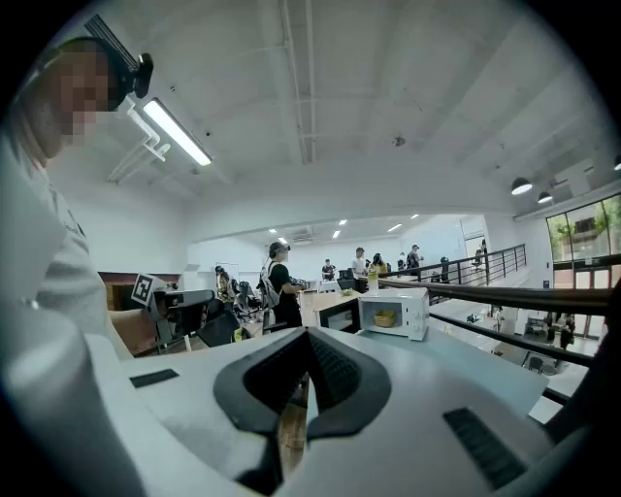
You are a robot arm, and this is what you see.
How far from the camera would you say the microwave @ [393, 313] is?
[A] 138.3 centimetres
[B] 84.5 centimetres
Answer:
B
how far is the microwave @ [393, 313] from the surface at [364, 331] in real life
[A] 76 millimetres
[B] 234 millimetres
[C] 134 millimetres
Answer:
B
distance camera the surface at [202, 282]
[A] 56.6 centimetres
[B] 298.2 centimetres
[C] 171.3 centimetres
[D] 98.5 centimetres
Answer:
B
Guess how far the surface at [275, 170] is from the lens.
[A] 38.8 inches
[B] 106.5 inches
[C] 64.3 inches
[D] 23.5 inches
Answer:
B
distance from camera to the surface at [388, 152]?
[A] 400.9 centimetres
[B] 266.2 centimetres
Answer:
B
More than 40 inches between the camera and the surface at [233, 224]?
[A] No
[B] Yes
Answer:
B
